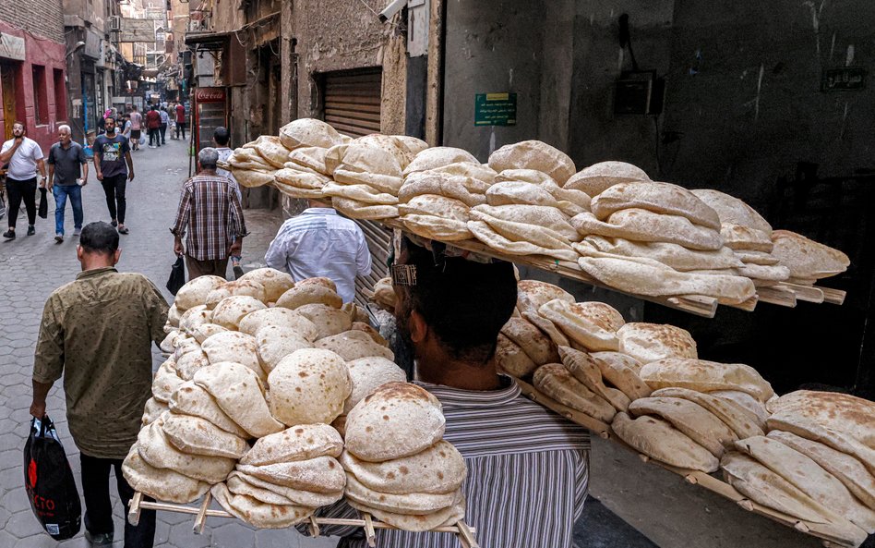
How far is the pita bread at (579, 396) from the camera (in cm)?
186.6
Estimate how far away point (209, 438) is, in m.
1.44
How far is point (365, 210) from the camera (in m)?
1.72
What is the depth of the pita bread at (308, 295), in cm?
239.8
